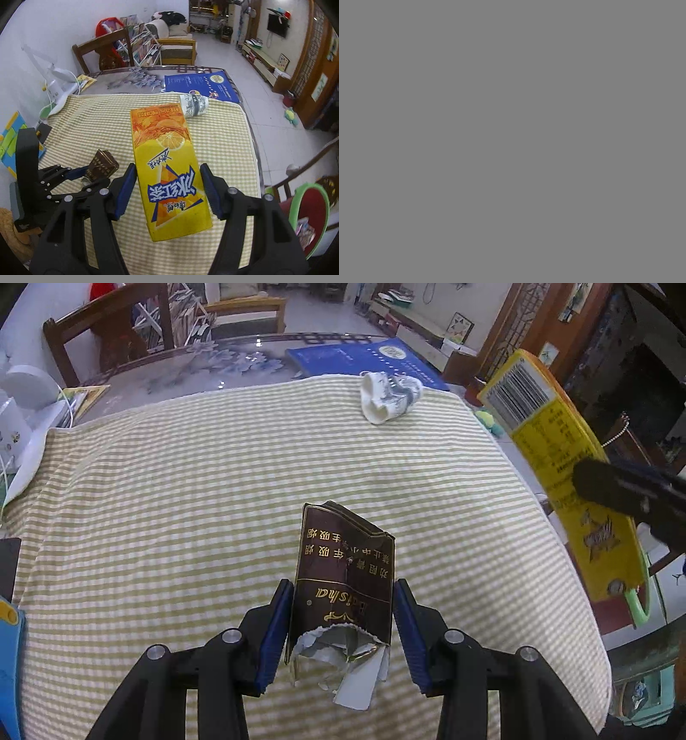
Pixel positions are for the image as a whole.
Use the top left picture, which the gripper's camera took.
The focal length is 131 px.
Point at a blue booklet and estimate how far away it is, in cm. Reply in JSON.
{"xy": [201, 84], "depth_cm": 44.9}
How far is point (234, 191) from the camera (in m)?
0.072
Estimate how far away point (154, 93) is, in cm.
43.0
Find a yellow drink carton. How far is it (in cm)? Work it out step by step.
Pixel: (167, 167)
Opposite edges: (137, 176), (198, 164)
Apparent span = sqrt((198 - 137)^2 + (176 - 164)^2) = 62 px
True span: about 5.6 cm
Distance = focal length * true span / apparent span = 131 * 5.6 / 62 = 11.8 cm
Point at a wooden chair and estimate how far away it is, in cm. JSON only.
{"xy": [101, 52], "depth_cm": 68.9}
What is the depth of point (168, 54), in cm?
171.0
